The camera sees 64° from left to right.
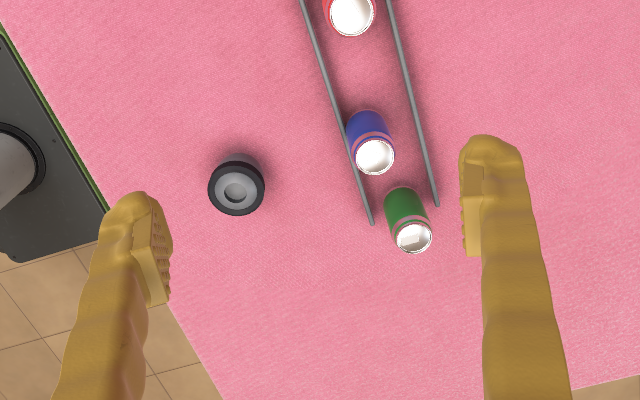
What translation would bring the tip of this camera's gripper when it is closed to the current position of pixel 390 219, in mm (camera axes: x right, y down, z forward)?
(103, 29, 561)

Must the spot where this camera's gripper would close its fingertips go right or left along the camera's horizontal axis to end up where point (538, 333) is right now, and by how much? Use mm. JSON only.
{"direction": "right", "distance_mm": 38}

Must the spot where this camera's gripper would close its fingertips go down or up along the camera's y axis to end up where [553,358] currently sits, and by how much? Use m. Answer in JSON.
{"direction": "down", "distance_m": 0.025}

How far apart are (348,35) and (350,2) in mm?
35

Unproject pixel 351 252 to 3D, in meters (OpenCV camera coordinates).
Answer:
(0.052, 0.087, 0.856)

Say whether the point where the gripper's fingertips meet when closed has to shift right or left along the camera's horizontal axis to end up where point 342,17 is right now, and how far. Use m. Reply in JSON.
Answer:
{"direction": "right", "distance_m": 0.028}

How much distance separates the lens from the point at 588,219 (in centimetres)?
83.9

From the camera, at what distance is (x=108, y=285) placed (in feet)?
0.405

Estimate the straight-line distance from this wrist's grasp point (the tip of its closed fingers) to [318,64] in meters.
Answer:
0.567

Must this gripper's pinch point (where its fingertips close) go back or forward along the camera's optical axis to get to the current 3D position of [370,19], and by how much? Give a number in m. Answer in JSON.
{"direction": "forward", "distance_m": 0.398}

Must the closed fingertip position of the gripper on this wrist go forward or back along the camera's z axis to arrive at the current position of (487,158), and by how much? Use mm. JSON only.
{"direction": "back", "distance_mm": 23}

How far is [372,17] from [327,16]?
0.050 metres

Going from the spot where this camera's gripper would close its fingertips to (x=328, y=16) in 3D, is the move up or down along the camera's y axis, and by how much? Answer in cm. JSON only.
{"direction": "up", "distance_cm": 20.3}

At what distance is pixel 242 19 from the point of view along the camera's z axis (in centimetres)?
67.9

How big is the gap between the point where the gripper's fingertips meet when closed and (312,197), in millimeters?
632

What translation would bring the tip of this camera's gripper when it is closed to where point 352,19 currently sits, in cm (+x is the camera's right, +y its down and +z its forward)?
(3.9, -19.8, 39.7)

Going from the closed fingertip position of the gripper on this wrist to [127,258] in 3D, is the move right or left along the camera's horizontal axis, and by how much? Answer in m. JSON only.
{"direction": "left", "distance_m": 0.048}

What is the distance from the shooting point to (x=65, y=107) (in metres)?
0.727

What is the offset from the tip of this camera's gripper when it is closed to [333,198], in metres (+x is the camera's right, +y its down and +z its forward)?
(0.024, -0.001, 0.634)
